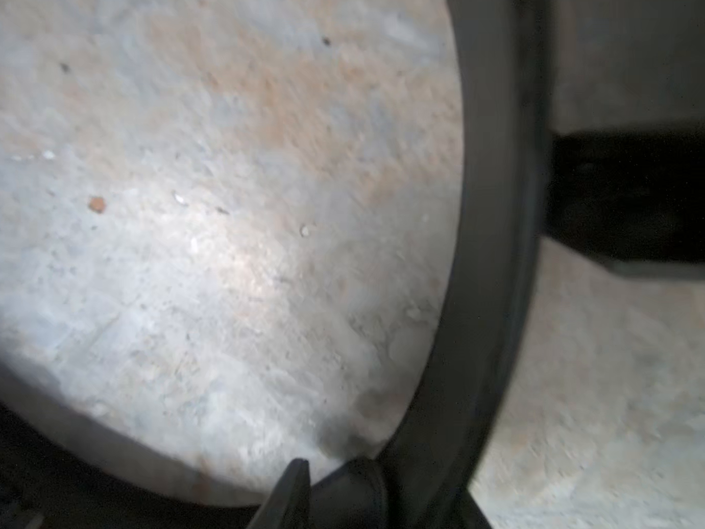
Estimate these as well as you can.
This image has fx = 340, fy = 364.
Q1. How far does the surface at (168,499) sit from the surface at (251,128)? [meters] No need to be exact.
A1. 0.12 m.

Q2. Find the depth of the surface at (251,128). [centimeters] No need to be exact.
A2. 8 cm.

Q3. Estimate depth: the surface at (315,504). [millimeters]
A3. 100 mm.

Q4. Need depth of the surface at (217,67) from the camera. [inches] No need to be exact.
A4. 3 in.

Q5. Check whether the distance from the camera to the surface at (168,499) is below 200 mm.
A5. Yes.

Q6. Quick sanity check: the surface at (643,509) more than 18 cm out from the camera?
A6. No.

